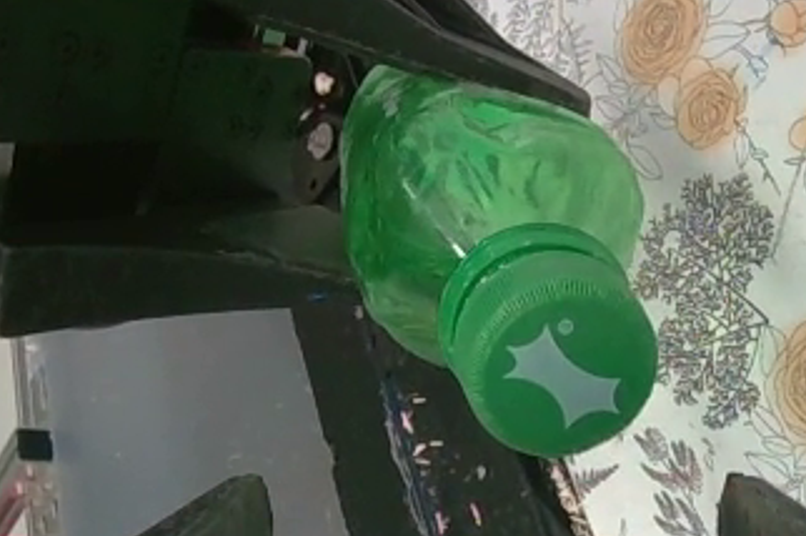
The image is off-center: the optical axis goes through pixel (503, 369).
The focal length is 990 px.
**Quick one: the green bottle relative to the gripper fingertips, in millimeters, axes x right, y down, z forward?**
(-1, -48, 20)

